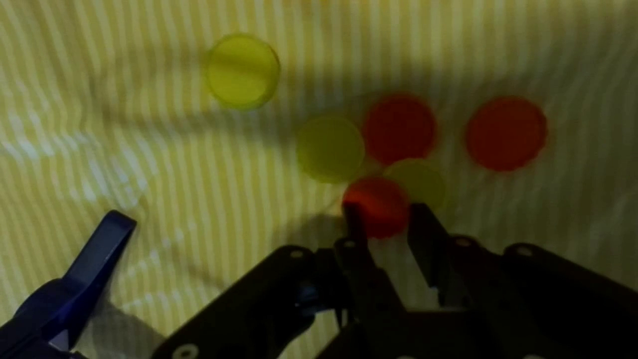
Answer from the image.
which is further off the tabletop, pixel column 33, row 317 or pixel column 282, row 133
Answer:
pixel column 33, row 317
